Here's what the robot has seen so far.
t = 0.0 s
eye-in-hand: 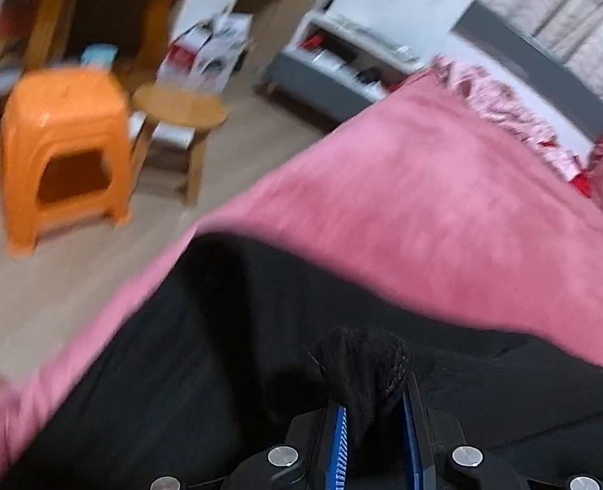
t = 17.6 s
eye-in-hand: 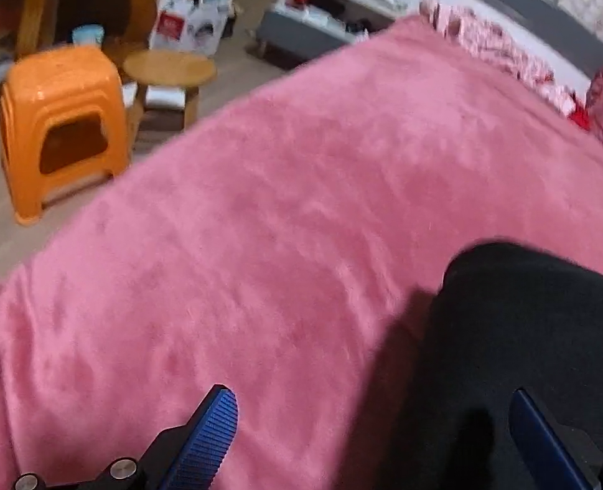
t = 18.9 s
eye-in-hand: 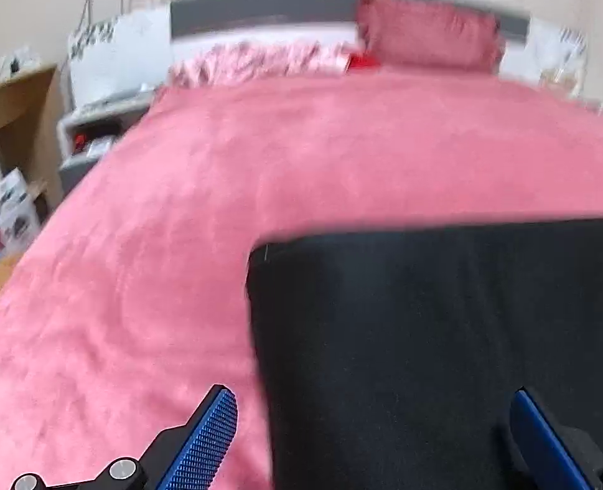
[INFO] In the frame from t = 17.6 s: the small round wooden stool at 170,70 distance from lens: 89 cm.
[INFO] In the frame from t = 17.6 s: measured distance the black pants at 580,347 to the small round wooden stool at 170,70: 103 cm.
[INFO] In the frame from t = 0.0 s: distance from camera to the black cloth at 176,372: 17 cm.
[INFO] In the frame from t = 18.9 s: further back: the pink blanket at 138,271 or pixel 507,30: Pixel 507,30.
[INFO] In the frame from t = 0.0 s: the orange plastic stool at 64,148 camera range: 64 cm.
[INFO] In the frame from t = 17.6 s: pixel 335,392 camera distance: 18 cm.
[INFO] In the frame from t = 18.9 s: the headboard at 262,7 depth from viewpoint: 163 cm.
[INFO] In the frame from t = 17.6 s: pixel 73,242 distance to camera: 20 cm.
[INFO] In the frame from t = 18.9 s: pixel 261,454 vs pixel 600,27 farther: Pixel 600,27.
